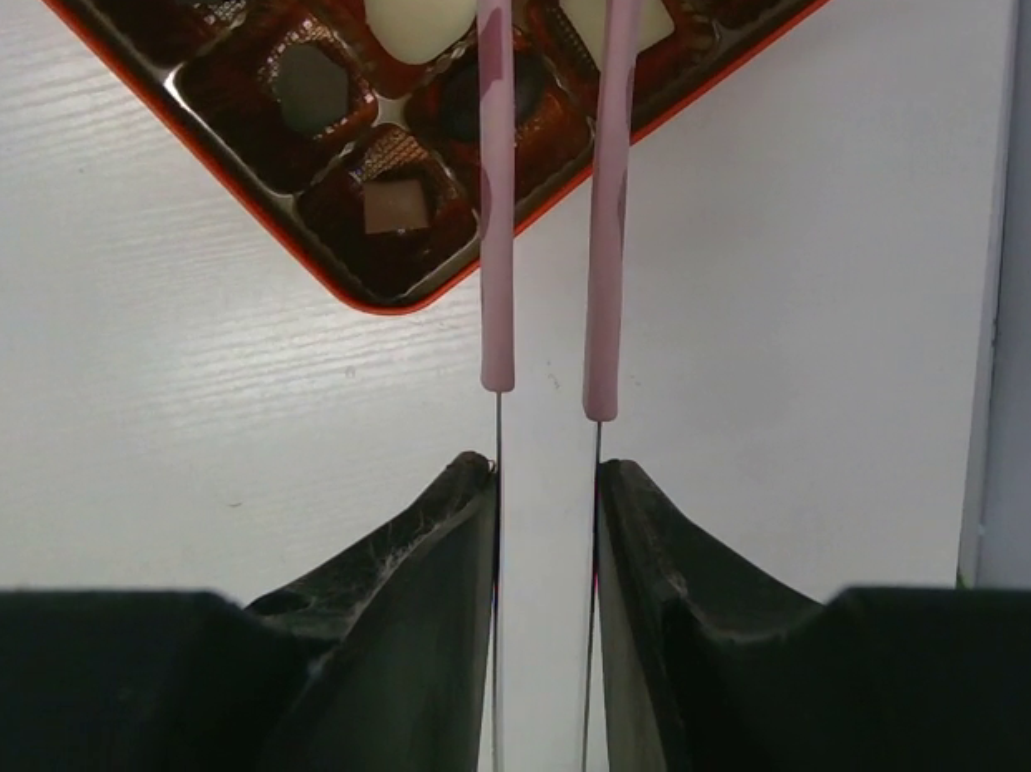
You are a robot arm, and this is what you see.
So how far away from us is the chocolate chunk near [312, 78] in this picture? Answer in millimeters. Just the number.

223

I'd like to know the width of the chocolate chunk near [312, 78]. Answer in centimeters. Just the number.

2.3

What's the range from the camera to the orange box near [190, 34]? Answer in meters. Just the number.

0.200

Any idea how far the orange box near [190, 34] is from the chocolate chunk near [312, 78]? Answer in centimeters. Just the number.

3.6

